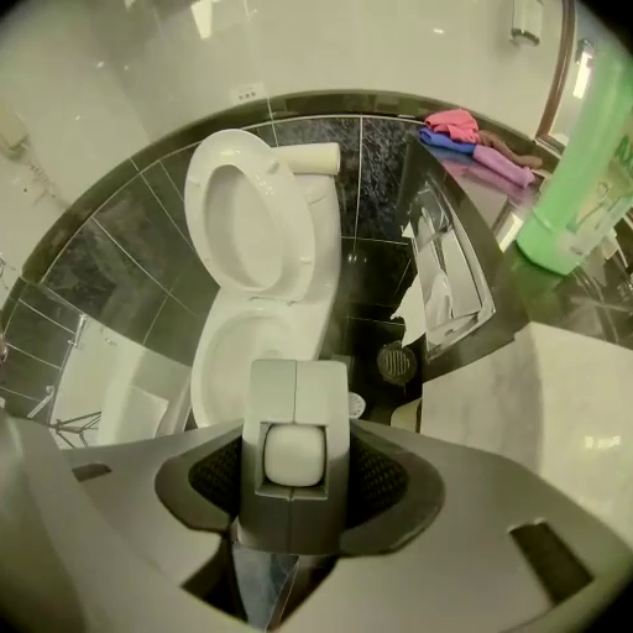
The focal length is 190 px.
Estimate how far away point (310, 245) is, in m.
0.407
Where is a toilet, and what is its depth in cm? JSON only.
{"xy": [265, 225], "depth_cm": 42.7}
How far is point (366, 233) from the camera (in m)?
0.626
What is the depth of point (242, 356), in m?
0.691
